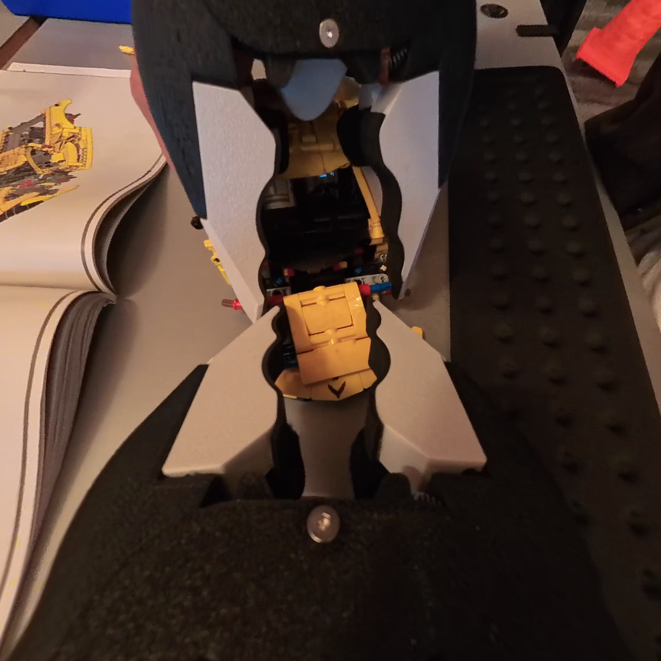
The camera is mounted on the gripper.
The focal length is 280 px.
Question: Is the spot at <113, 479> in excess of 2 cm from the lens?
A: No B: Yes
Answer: B

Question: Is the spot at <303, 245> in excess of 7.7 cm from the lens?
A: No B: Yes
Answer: B

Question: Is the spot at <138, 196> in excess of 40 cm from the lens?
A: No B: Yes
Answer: A

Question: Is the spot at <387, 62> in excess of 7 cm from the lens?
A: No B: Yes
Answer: B

